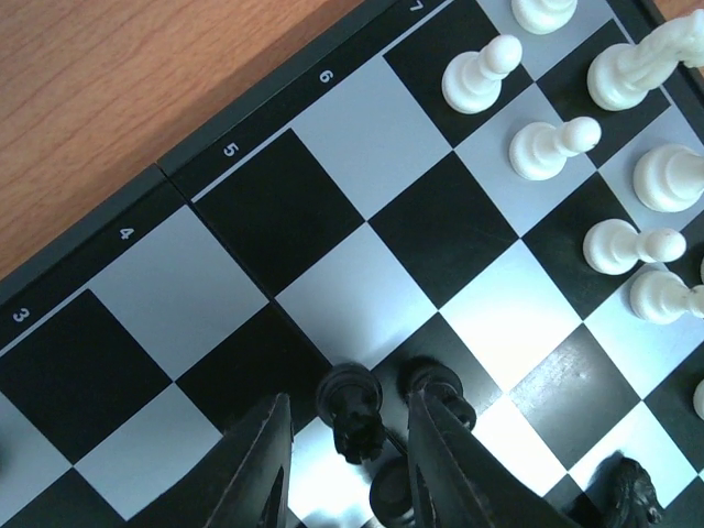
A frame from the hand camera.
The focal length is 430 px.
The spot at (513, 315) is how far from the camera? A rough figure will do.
122 mm.
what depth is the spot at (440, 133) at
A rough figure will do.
118 mm.
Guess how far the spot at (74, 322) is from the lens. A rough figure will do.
105 mm.
